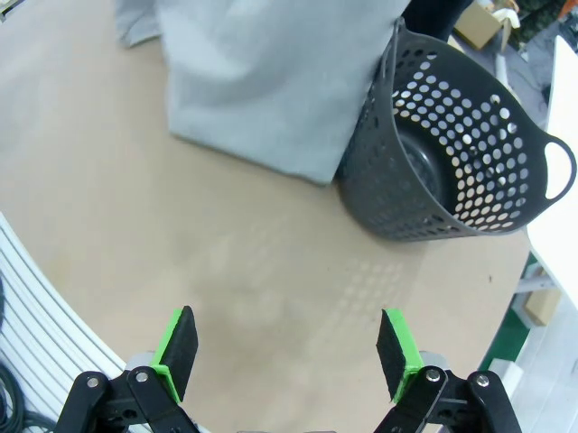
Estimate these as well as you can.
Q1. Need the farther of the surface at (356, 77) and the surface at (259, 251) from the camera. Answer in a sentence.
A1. The surface at (259, 251) sits farther back.

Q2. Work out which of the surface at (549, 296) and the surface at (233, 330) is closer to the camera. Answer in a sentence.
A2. It's the surface at (233, 330).

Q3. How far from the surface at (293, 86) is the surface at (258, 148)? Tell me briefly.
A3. About 106 mm, straight-line.

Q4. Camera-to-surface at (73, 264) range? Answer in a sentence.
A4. It's about 368 mm away.

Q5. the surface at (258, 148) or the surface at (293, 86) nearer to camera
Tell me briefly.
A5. Closer: the surface at (293, 86)

